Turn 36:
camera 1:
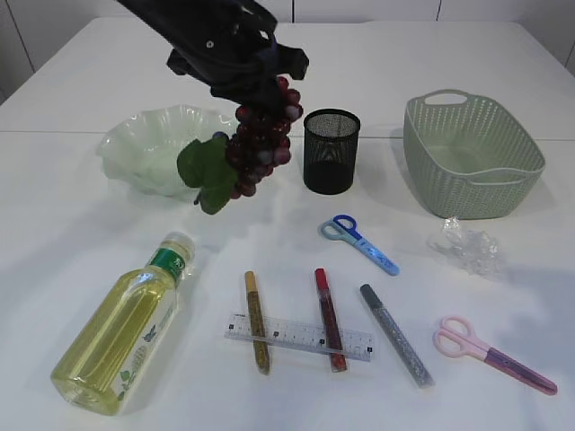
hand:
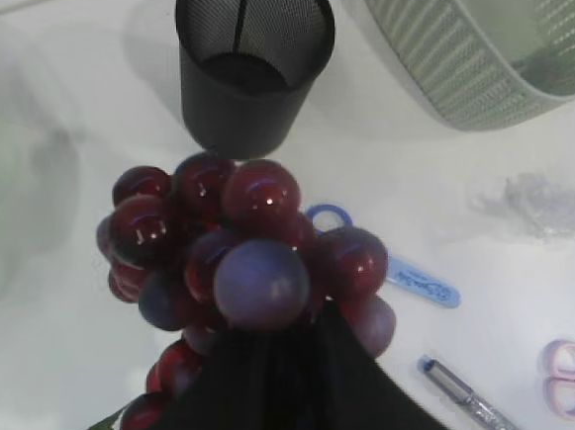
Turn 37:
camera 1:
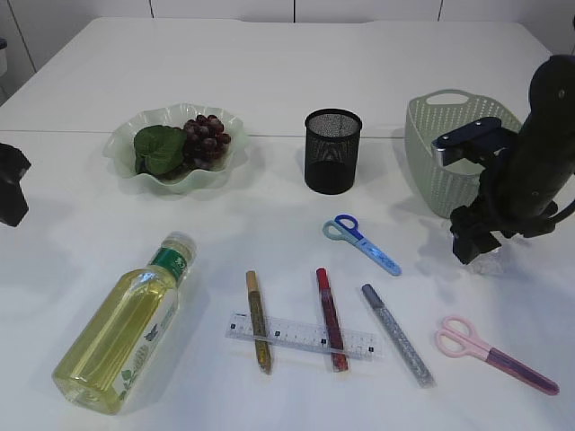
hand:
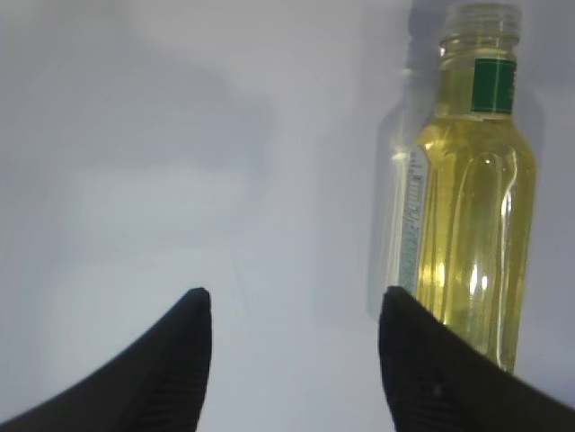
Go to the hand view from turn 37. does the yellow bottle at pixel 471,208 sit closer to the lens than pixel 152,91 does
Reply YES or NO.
YES
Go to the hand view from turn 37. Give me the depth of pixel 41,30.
287 millimeters
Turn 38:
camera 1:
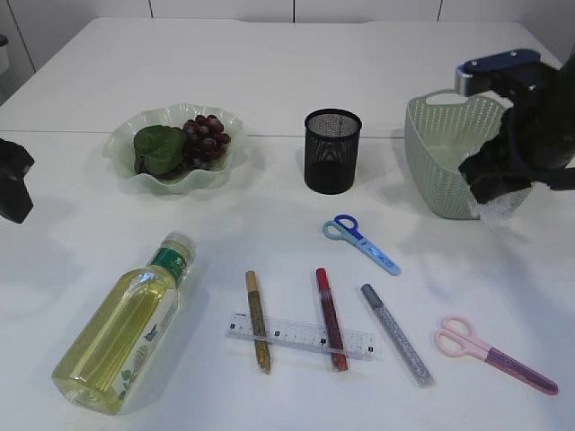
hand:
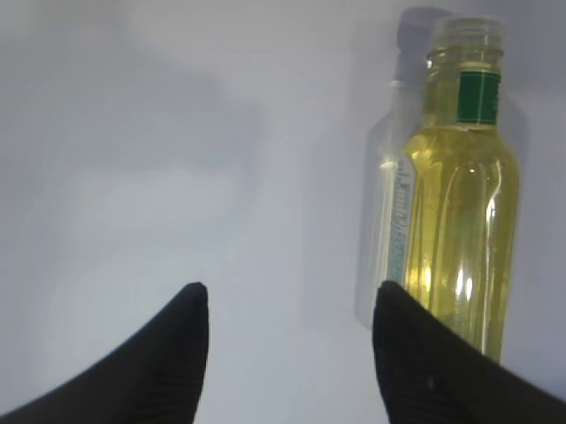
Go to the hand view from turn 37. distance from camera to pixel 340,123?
287 millimeters
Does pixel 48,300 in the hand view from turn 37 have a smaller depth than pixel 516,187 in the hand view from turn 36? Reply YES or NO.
YES
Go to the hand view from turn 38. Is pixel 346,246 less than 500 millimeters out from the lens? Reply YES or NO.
YES
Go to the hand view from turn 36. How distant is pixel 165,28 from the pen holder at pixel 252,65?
65 millimeters
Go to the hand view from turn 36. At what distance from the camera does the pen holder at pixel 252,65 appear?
339 millimeters
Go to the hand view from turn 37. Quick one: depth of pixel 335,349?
305 millimeters
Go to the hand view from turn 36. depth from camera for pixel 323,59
258 millimeters
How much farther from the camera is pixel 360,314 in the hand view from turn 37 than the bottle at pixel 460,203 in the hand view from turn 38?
71 millimeters
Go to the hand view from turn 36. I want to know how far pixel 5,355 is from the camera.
277 millimeters
